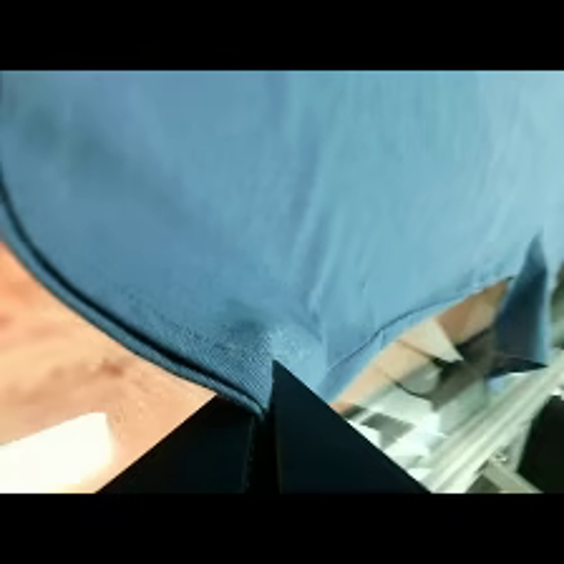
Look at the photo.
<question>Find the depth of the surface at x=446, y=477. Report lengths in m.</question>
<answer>It's about 0.560 m away.</answer>
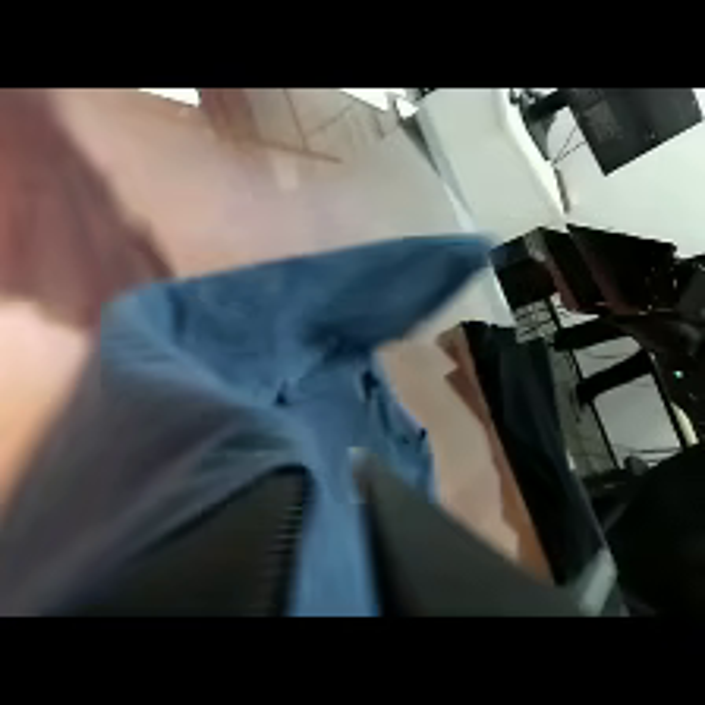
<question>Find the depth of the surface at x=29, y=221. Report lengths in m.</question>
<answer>It's about 0.421 m away.</answer>
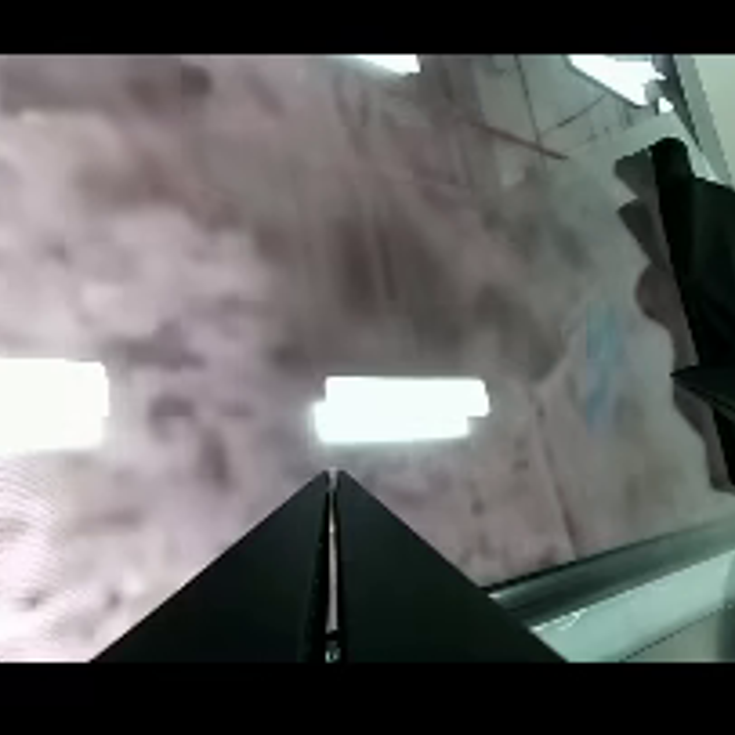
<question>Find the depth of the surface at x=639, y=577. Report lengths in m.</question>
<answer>It's about 0.646 m away.</answer>
